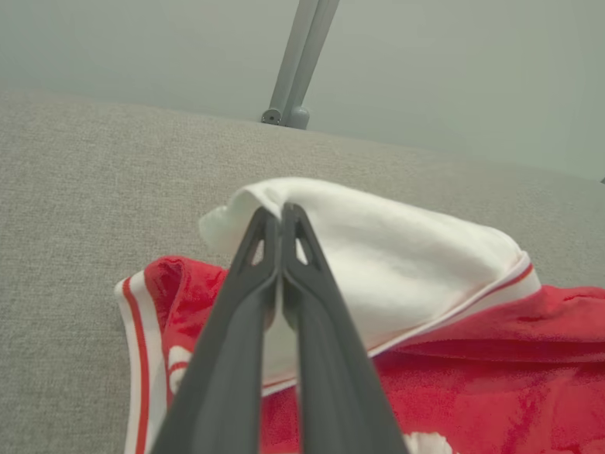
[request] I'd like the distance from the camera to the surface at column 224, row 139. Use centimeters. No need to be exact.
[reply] around 33 cm
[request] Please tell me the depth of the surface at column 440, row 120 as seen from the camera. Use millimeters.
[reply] around 812 mm
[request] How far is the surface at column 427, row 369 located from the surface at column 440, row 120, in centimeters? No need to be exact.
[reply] around 71 cm
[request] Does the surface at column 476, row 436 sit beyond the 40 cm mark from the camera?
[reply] no
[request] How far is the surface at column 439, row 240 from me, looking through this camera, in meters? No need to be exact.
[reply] around 0.13 m
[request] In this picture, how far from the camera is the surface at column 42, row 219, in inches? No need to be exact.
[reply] around 8 in
